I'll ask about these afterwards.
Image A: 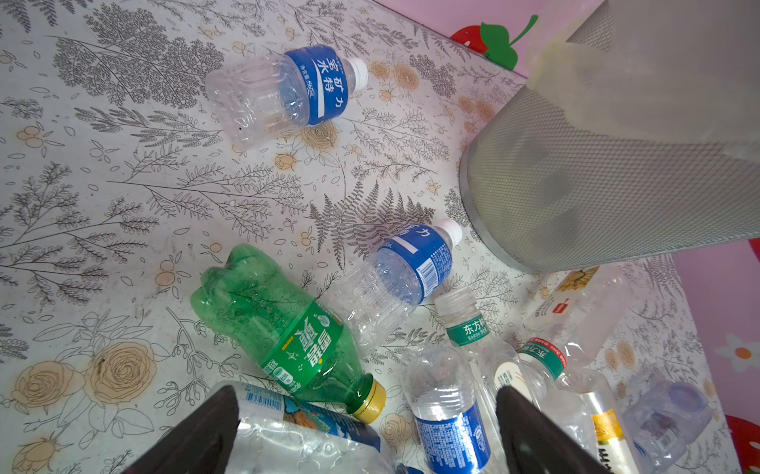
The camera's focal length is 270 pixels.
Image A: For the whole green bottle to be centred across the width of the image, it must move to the right.
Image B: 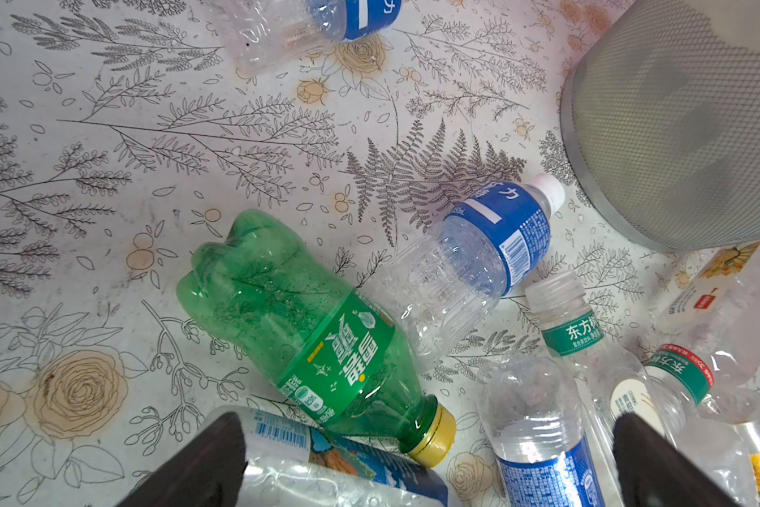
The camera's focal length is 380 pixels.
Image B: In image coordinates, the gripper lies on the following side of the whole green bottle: right.
